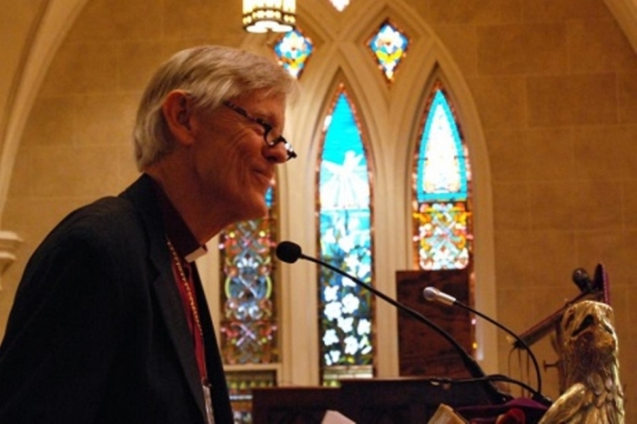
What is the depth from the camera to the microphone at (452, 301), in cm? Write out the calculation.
Edge pixels: (425, 287), (542, 389)
True size across the view: about 34.3 cm
Apparent size = sqrt((542 - 425)^2 + (389 - 287)^2) = 155 px
Focal length: about 2040 px
Distance = focal length * true size / apparent size = 2040 * 34.3 / 155 = 451.4 cm
